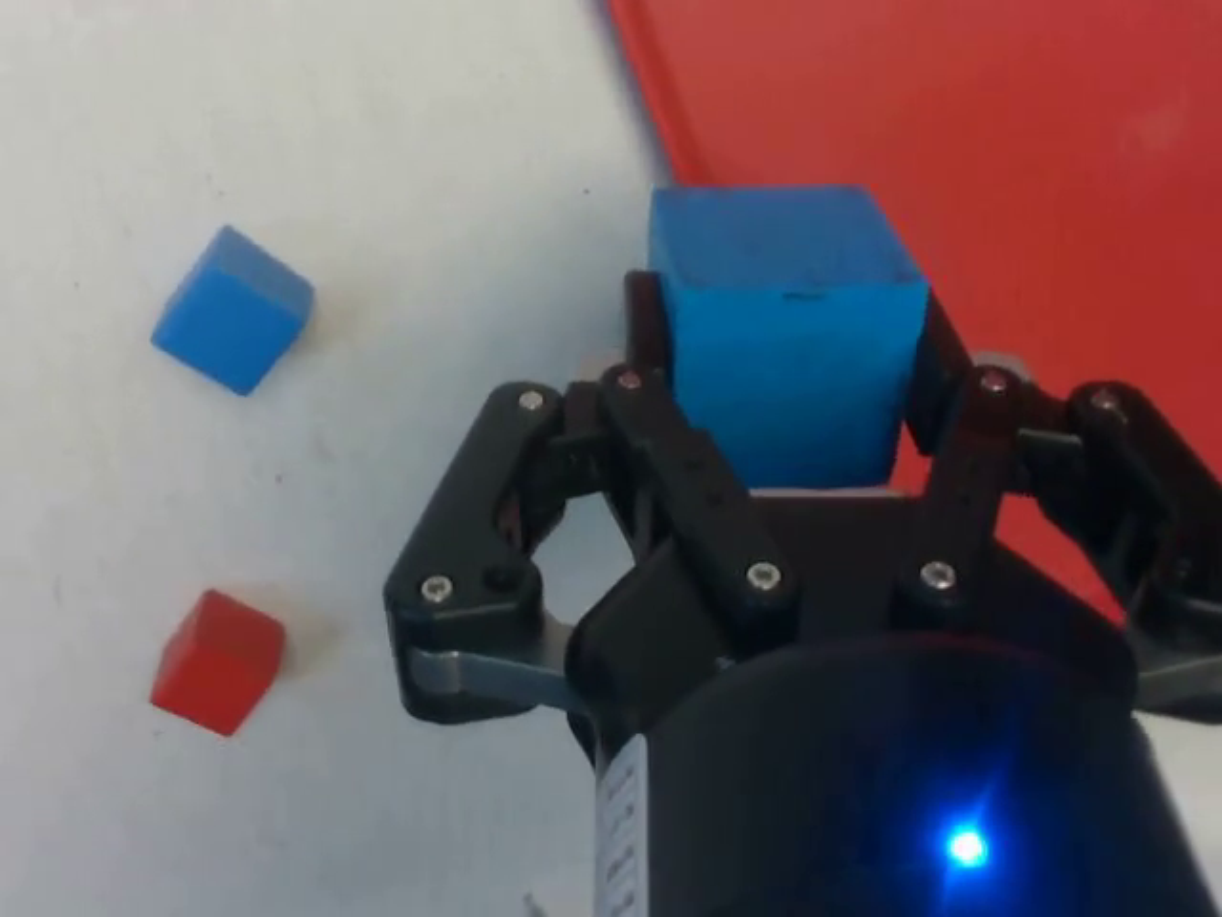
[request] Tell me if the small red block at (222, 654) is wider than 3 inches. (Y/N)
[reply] N
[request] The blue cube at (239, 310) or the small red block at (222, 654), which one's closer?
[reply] the blue cube
